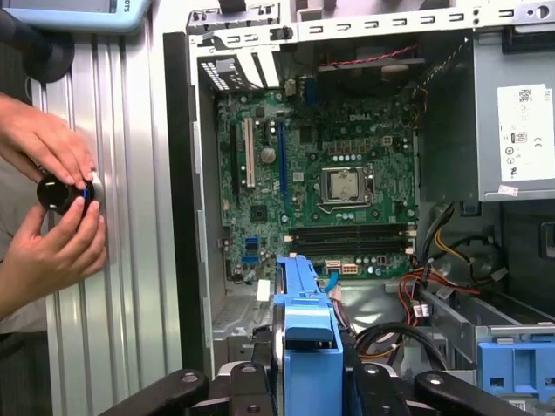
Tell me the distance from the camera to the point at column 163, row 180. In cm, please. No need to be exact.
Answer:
47 centimeters
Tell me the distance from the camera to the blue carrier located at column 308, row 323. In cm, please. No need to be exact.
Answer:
12 centimeters
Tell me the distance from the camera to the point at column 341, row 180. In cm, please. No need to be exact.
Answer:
43 centimeters
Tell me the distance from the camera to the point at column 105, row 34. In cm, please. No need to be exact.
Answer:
47 centimeters
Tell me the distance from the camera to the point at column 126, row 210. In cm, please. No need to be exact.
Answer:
47 centimeters
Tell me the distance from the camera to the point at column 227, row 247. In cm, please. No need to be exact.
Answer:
44 centimeters
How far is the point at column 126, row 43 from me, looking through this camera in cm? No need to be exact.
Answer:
47 centimeters
